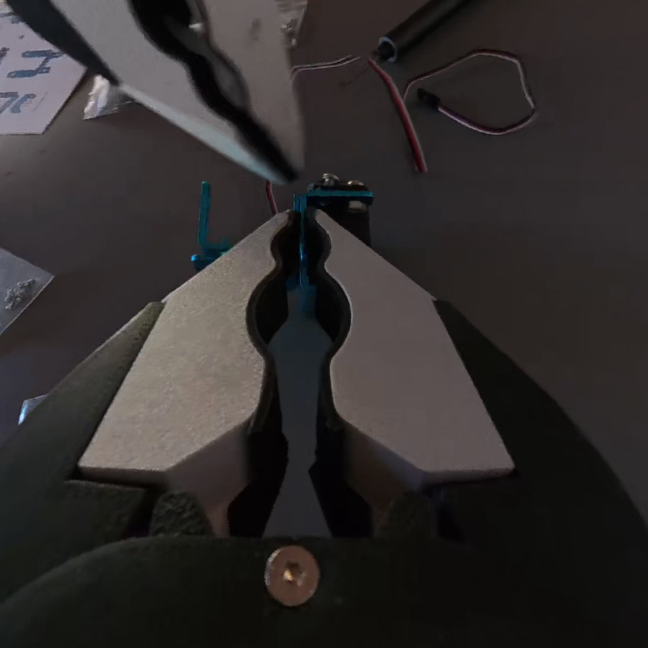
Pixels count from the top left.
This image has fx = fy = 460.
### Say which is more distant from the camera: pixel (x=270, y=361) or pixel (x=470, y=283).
pixel (x=470, y=283)

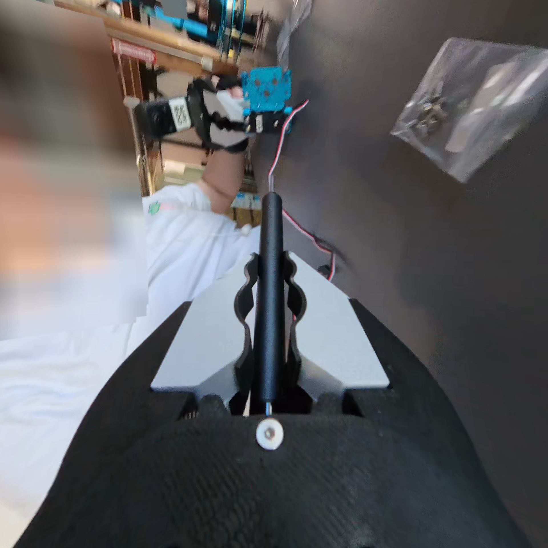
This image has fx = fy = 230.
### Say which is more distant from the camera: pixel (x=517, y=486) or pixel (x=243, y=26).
pixel (x=243, y=26)

